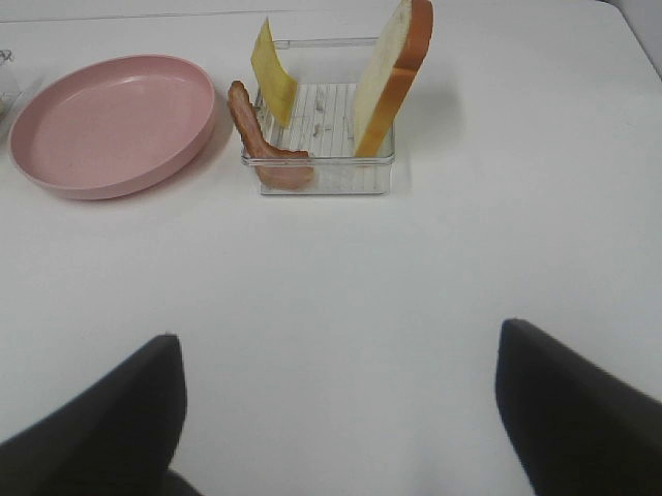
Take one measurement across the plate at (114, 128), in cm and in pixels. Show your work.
Physical span ≈ 20.1 cm
Edge pixels: (15, 161), (215, 94)
Span in the image = sqrt((215 - 15)^2 + (161 - 94)^2) = 211 px
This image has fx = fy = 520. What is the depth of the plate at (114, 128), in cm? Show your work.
Distance from the camera = focal length * physical span / span in the image = 520 * 20.1 / 211 = 49.5 cm
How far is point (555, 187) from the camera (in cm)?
46.4
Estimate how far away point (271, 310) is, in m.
0.402
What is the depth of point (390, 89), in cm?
42.9
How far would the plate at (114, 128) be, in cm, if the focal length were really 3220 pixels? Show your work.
Distance from the camera = focal length * physical span / span in the image = 3220 * 20.1 / 211 = 306.7 cm
